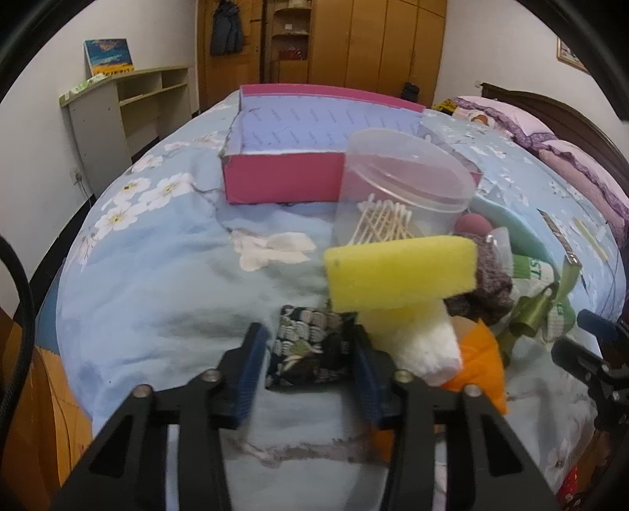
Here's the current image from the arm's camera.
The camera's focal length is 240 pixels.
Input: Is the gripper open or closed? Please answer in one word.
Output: Open
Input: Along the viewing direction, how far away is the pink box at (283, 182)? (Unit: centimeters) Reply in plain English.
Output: It's 19.3 centimeters away.
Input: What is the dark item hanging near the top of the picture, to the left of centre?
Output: A dark garment
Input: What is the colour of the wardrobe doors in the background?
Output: The wardrobe doors are brown.
